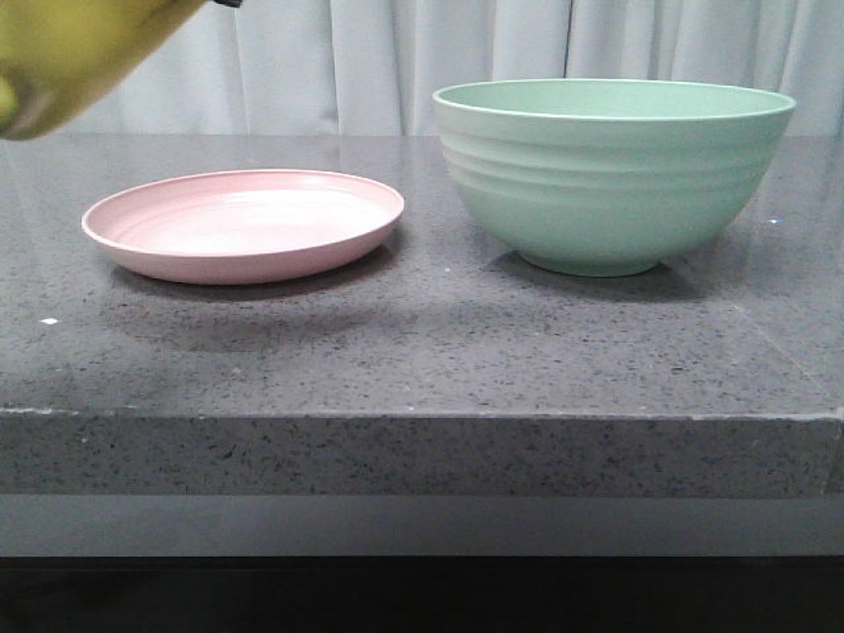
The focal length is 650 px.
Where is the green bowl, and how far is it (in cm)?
(574, 177), 30.8 cm
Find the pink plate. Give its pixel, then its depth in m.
(168, 228), 0.455 m
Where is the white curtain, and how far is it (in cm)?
(313, 66), 80.5 cm
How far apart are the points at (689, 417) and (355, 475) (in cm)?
13.3
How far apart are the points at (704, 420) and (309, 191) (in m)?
0.35
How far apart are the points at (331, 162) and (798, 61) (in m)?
0.59
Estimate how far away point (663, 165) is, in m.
0.30
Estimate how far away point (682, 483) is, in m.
0.26
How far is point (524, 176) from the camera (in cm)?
32.0
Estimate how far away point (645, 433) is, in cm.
25.2
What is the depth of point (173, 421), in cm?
25.2
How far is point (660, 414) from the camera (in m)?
0.25
